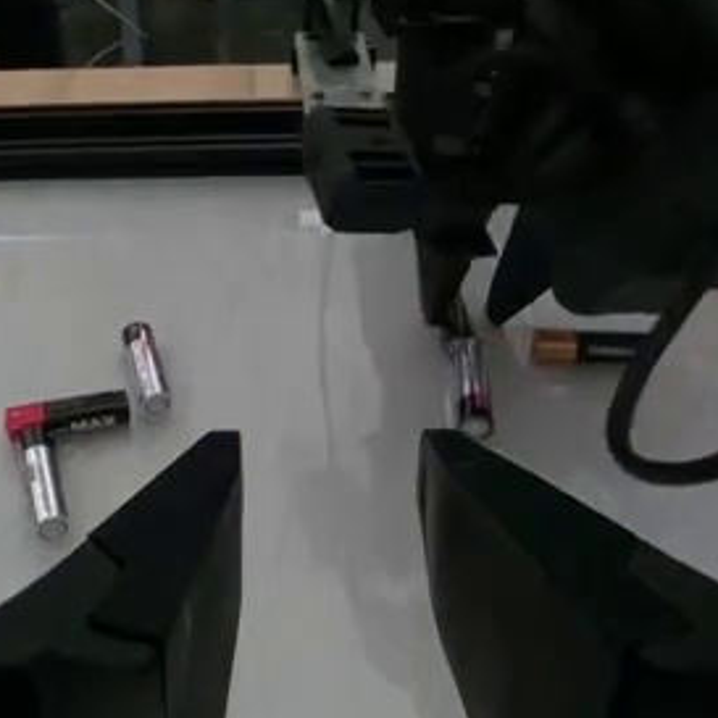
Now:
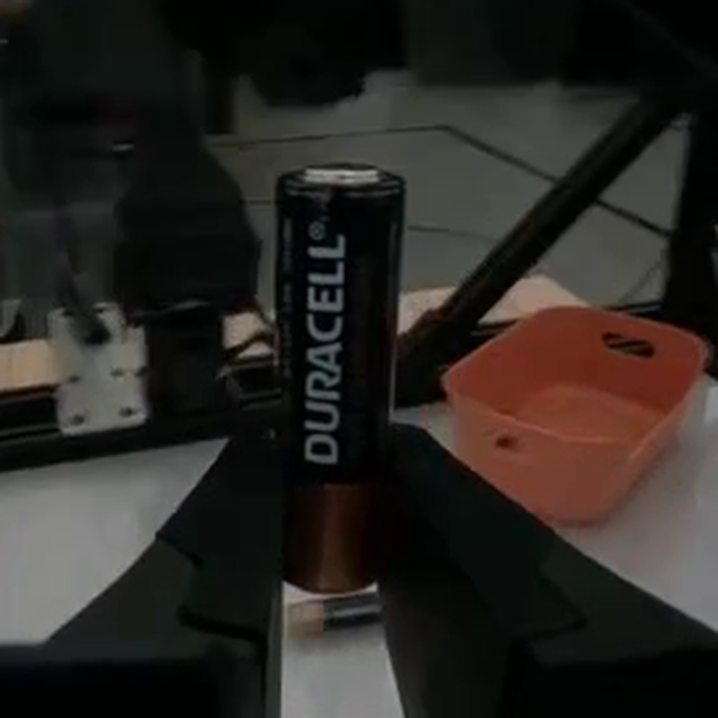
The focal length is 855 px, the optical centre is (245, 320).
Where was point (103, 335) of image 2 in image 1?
[351, 59]
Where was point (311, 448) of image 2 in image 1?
moved
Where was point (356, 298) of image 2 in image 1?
moved
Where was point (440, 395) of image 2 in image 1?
out of view
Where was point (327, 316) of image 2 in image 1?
moved
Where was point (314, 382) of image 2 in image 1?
moved
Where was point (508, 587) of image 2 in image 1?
on the gripper
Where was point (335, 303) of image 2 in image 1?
moved
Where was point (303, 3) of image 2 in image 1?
out of view
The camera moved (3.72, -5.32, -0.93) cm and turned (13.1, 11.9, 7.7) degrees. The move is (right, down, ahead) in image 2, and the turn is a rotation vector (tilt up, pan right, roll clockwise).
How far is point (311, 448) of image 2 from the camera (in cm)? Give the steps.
Same point in image 1: it moved, so can't triangulate
Depth by eye: about 9.3 cm
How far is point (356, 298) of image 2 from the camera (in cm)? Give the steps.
Same point in image 1: it moved, so can't triangulate
Depth by eye: about 8.6 cm
